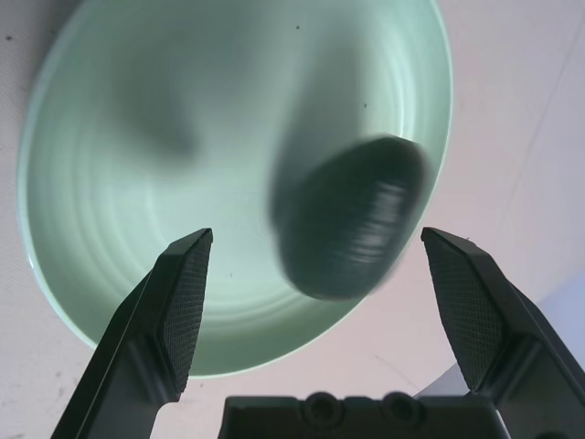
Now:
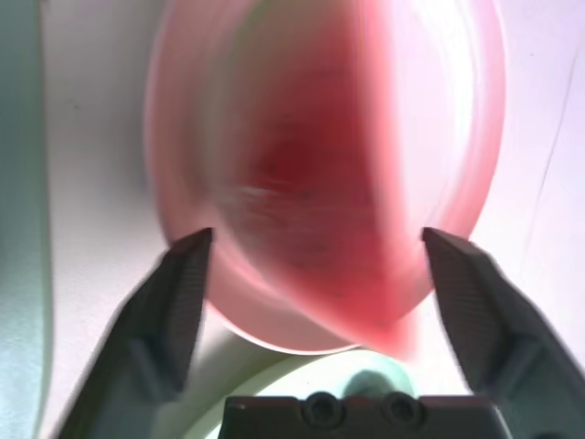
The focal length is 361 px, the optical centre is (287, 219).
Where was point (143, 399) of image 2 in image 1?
on the gripper
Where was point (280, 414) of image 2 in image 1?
on the gripper
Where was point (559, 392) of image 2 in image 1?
on the gripper
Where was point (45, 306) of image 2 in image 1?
out of view
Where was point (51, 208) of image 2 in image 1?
out of view
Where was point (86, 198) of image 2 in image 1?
out of view
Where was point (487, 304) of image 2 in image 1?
on the gripper
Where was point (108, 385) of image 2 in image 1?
on the gripper
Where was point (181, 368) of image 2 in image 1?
on the gripper
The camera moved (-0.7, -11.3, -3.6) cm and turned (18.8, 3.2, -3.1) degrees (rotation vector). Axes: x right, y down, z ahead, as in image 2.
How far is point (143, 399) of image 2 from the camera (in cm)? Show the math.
Same point in image 1: it moves with the camera, so can't triangulate
Estimated depth ≈ 8.1 cm
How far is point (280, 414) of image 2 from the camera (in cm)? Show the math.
Same point in image 1: it moves with the camera, so can't triangulate
Estimated depth ≈ 6.1 cm
